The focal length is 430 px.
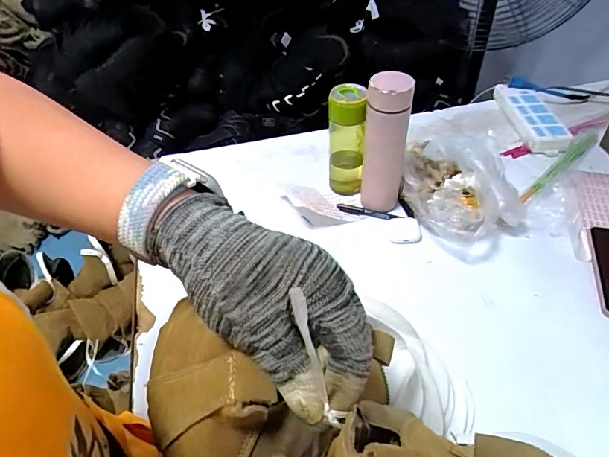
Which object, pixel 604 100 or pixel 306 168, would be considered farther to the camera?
pixel 604 100

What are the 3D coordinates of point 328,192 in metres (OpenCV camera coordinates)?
(0.047, -0.069, 0.818)

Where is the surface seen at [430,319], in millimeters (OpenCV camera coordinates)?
(193, 139, 650)

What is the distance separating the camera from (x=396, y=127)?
0.629 meters

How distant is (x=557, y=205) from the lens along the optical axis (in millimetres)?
729

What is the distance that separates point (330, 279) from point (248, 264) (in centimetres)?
4.4

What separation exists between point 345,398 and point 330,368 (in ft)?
0.056

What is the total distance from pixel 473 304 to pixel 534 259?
5.54 inches

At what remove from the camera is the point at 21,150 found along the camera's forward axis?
268mm

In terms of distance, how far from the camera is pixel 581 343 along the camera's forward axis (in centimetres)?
59.5

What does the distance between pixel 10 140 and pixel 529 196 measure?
76.8cm

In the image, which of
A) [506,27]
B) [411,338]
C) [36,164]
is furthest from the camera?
[506,27]

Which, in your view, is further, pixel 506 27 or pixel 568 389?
pixel 506 27

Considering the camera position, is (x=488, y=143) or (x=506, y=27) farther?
(x=506, y=27)

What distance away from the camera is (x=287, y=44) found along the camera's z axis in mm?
1706

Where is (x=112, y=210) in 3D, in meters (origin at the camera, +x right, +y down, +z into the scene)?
(-0.116, -0.011, 0.256)

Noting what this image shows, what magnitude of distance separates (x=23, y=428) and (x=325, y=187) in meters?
0.687

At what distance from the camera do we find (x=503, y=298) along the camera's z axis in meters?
0.629

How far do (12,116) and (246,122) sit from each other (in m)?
1.327

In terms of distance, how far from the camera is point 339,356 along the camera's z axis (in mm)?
225

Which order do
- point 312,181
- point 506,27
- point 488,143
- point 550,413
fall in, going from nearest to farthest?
point 550,413
point 488,143
point 312,181
point 506,27

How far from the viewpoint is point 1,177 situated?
27.2cm

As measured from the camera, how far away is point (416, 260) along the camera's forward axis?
2.238ft
